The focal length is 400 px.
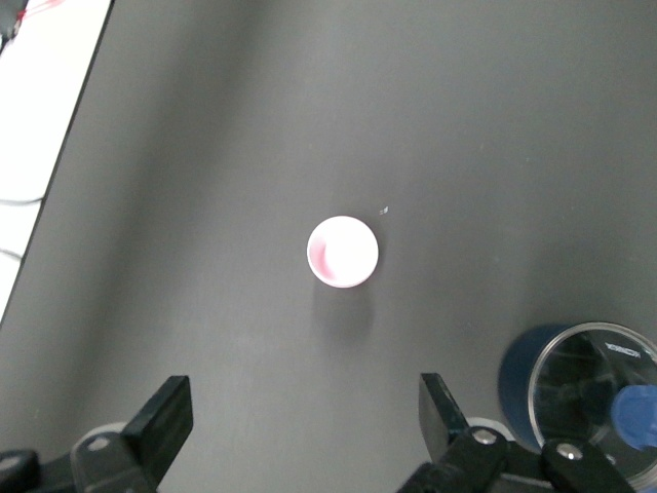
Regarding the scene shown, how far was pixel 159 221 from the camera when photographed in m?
0.506

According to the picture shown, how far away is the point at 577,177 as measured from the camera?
0.541 meters

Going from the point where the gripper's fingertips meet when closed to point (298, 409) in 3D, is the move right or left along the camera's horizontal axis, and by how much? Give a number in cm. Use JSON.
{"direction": "left", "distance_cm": 3.0}

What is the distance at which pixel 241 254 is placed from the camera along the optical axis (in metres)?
0.505

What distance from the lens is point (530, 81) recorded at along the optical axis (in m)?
0.560

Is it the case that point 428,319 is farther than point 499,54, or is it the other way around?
point 499,54

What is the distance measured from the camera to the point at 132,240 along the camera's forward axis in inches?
19.71

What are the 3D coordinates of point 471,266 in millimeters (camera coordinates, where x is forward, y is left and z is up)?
(516, -182, -20)

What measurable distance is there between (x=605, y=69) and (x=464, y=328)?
0.429m

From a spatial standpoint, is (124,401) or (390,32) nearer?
(124,401)

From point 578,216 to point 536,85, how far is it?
194 millimetres

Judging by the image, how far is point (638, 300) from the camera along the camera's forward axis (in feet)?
1.702

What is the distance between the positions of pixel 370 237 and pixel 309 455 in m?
0.270

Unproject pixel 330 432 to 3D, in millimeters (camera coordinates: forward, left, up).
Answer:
(477, 2, -219)

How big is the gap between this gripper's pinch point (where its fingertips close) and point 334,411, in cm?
34.4

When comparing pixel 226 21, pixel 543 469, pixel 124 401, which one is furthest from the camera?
pixel 226 21

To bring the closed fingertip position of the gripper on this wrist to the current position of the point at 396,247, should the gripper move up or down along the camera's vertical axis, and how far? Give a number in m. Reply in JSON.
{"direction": "up", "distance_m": 0.067}

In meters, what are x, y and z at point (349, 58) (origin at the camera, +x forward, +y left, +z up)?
(0.552, -0.025, 0.269)

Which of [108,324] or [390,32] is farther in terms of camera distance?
[390,32]

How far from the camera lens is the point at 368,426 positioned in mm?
480

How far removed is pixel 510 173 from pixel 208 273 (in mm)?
421

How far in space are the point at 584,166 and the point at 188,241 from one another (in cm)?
54.2

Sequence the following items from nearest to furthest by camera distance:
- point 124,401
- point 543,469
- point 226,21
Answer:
point 543,469
point 124,401
point 226,21

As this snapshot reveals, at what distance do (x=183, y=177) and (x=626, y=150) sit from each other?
60.7 cm

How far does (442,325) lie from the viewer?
1.649 feet

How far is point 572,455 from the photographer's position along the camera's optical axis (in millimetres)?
95

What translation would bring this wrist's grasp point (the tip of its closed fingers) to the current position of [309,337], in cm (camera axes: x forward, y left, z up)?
(32.9, 1.7, -4.5)
